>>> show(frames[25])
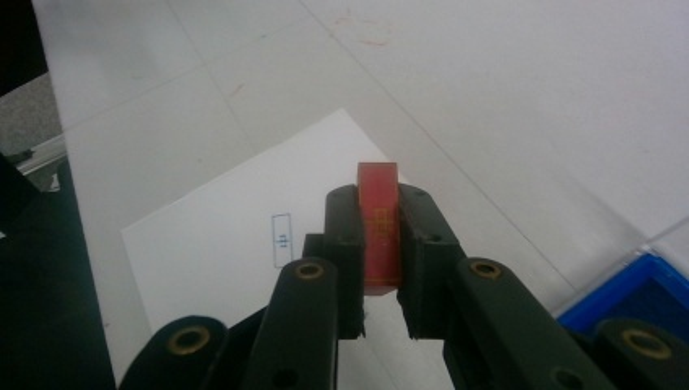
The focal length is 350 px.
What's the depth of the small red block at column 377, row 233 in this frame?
~9.2 cm
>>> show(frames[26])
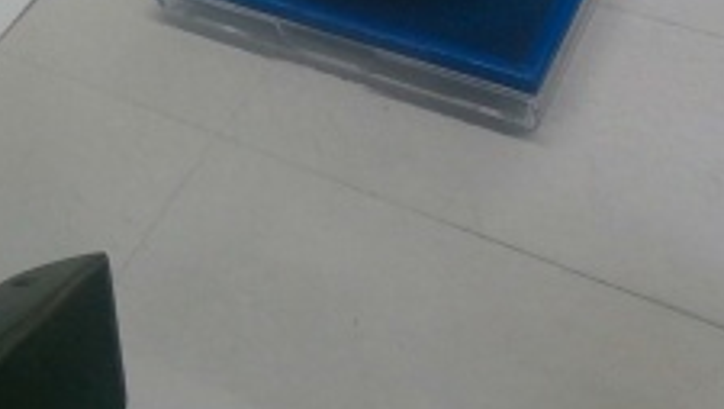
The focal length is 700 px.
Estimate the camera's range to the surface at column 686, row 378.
~16.1 cm
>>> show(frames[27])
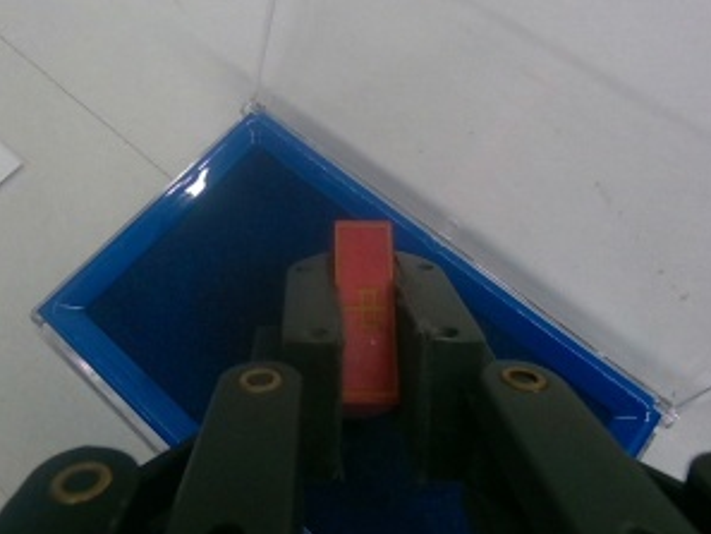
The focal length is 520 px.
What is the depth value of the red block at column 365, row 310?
~9.4 cm
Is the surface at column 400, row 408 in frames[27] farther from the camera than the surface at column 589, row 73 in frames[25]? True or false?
false
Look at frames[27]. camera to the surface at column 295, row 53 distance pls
~18.1 cm
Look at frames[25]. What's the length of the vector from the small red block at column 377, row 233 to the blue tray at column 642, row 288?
~12.6 cm
